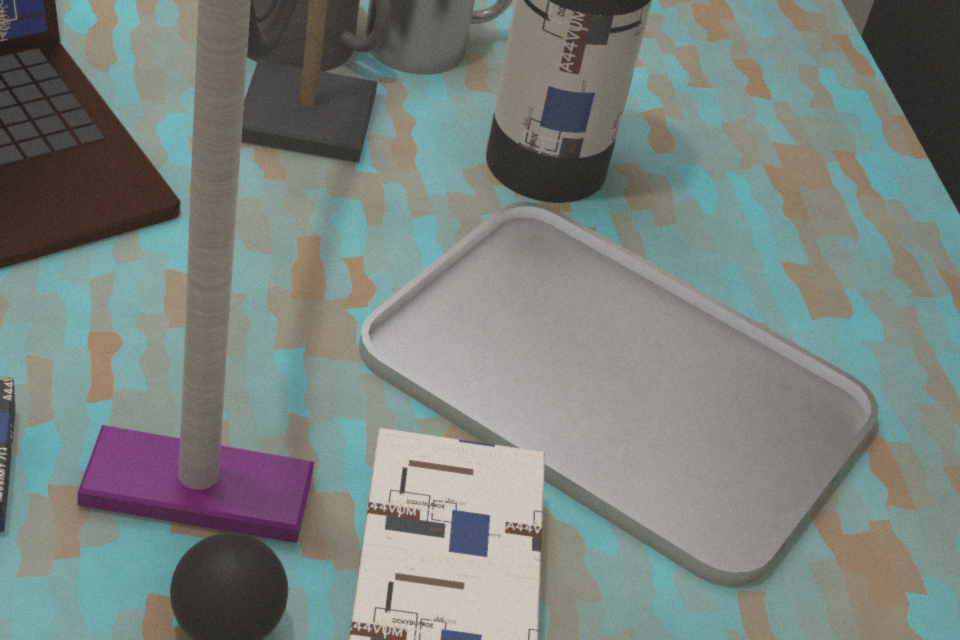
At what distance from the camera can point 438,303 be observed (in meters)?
1.061

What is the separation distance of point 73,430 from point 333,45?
0.401m

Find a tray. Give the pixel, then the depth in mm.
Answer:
[624, 388], 1031 mm

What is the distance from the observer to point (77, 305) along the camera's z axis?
101.5 centimetres

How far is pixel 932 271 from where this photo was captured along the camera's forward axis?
116.7 cm

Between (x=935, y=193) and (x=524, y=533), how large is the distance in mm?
514

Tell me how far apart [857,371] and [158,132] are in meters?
0.500

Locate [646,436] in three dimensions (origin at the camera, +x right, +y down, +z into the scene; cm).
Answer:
(10.1, 7.0, 100.4)

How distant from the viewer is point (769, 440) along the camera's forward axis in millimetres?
1017

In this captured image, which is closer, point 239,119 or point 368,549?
point 239,119

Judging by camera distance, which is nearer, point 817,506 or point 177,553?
point 177,553

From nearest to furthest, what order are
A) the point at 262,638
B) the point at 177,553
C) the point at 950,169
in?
the point at 262,638
the point at 177,553
the point at 950,169

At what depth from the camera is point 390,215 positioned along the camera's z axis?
1.122 meters

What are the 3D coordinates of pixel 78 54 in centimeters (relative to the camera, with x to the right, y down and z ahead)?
(-29.0, -19.2, 119.9)

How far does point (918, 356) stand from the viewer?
1099 mm

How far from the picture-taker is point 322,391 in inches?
39.13

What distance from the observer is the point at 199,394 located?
85.5 cm

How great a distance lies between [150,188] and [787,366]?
43.0cm
